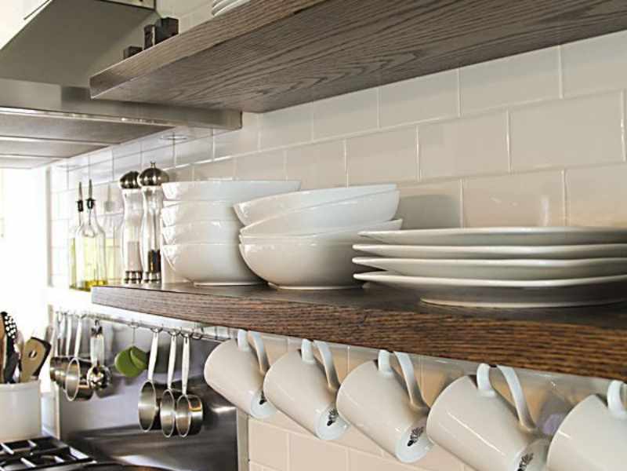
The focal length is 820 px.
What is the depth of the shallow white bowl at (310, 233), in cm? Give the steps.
Edge pixels: (238, 237), (401, 227)
Real size ≈ 21.6 cm
Size in pixels = √((401 - 238)² + (237 - 227)²) = 163 px
Depth = focal length · real size / size in pixels = 820 · 21.6 / 163 = 108.7 cm
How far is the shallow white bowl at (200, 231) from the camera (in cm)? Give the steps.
Edge pixels: (160, 233), (239, 231)
Real size ≈ 12.4 cm
Size in pixels = √((239 - 160)² + (233 - 231)²) = 79 px
Depth = focal length · real size / size in pixels = 820 · 12.4 / 79 = 128.7 cm
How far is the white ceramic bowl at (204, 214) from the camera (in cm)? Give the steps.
Edge pixels: (160, 214), (234, 211)
Real size ≈ 11.7 cm
Size in pixels = √((234 - 160)² + (214 - 211)²) = 74 px
Depth = focal length · real size / size in pixels = 820 · 11.7 / 74 = 129.6 cm
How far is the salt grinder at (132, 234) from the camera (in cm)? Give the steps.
Edge pixels: (130, 170), (133, 284)
Real size ≈ 28.0 cm
Size in pixels = √((133 - 130)² + (284 - 170)²) = 114 px
Depth = focal length · real size / size in pixels = 820 · 28.0 / 114 = 201.4 cm
